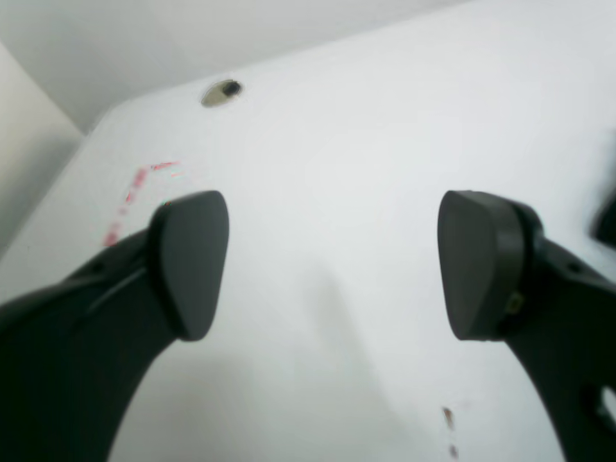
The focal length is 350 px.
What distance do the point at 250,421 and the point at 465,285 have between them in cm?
18.6

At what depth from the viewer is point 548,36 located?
0.373 metres

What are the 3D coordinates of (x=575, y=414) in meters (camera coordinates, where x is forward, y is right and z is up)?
(0.063, 0.053, -0.036)

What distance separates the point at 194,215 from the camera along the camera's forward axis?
0.089m

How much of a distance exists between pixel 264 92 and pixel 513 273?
50.0cm

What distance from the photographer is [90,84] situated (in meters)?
0.696

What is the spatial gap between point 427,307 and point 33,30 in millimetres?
781

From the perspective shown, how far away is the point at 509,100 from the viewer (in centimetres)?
32.5

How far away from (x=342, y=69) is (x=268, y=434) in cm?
44.5

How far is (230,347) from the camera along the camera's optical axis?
0.260 m

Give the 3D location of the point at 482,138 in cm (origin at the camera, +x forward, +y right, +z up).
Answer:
(30.5, 15.9, 8.5)

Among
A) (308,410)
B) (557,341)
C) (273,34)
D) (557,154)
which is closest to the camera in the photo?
(557,341)

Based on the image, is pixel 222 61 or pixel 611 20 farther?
pixel 222 61

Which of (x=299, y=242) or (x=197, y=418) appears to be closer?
(x=197, y=418)

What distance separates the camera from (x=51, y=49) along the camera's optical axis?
653 millimetres

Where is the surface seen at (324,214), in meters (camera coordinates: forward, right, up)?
(0.311, 0.015, 0.014)

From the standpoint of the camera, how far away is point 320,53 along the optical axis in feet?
1.779

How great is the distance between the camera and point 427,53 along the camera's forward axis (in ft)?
1.423

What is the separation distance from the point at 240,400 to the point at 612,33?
0.504 m

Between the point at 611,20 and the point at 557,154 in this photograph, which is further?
the point at 611,20

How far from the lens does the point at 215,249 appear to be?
0.100m

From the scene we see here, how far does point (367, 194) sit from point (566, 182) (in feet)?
0.510

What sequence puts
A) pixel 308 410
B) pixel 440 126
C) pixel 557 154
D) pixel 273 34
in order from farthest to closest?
pixel 273 34
pixel 440 126
pixel 557 154
pixel 308 410
